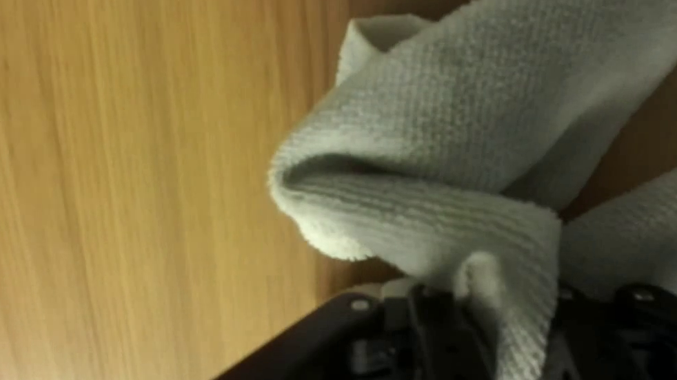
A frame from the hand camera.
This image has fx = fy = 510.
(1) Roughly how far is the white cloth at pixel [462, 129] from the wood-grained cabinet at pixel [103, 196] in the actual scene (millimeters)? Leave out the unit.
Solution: 145
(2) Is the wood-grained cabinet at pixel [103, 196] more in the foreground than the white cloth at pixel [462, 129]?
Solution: no
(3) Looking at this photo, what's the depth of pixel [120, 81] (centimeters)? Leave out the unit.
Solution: 18.5
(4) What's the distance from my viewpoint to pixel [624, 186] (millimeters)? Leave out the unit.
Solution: 177
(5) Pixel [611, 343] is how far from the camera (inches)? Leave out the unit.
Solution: 3.8
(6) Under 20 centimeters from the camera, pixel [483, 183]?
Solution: yes
